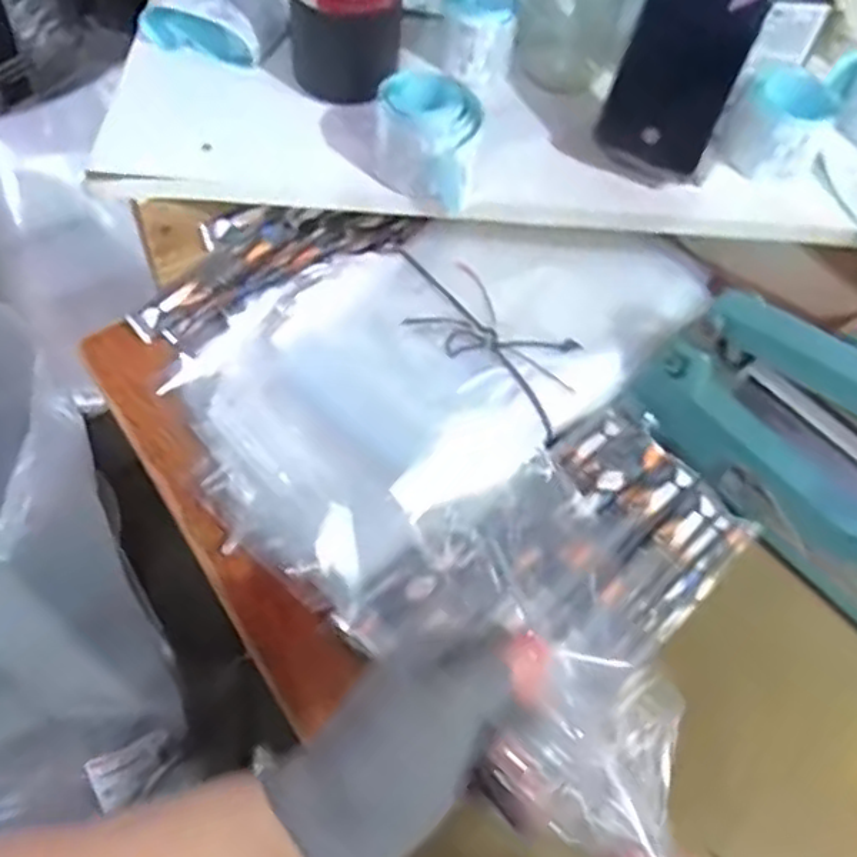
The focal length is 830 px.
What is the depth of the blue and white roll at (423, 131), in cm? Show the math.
Endpoints: (427, 67), (427, 209)
Real size ≈ 9.8 cm
Size in the image = 209 − 67 = 142 px
Depth = focal length × real size ÷ size in the image = 830 × 9.8 ÷ 142 = 57.3 cm
